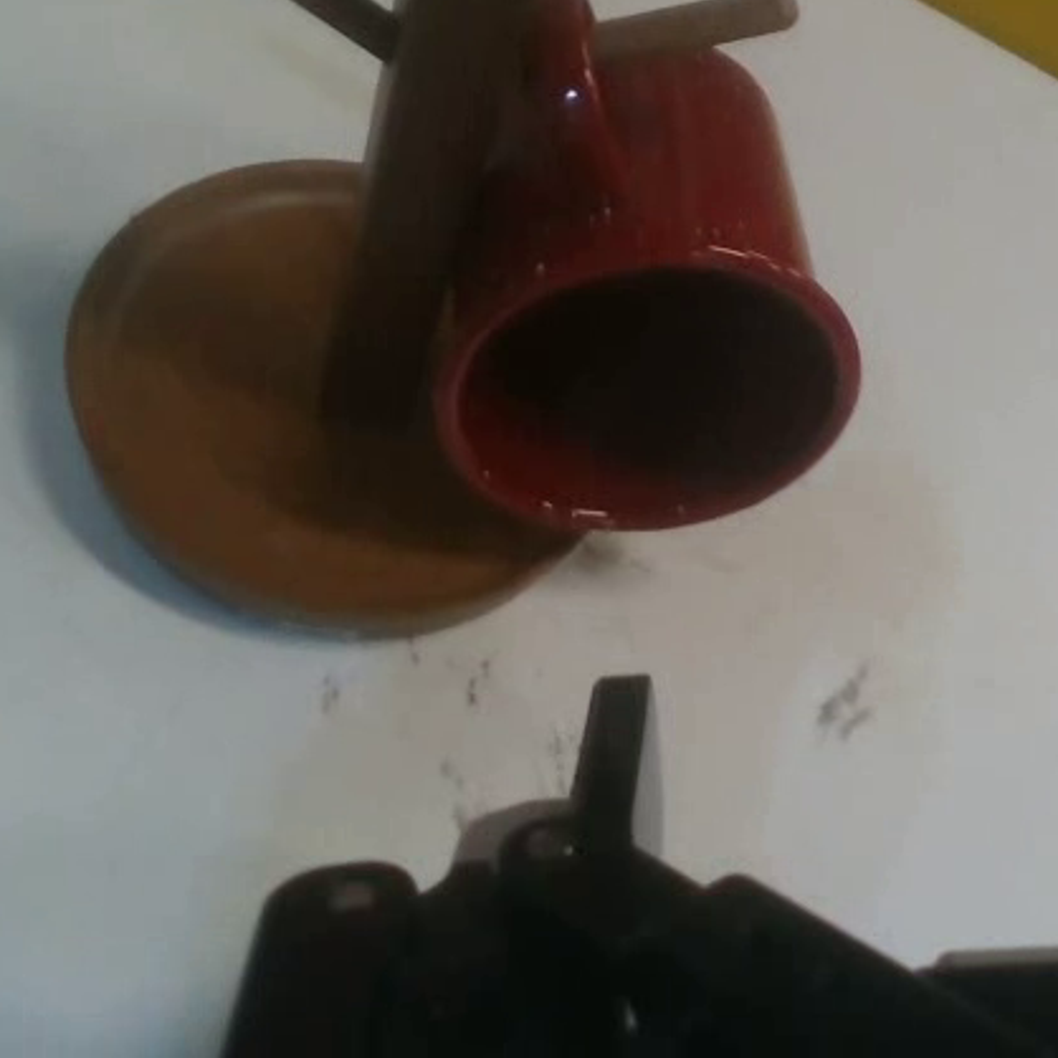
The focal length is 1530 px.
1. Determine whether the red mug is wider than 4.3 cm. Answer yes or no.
yes
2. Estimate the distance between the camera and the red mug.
40.8 cm
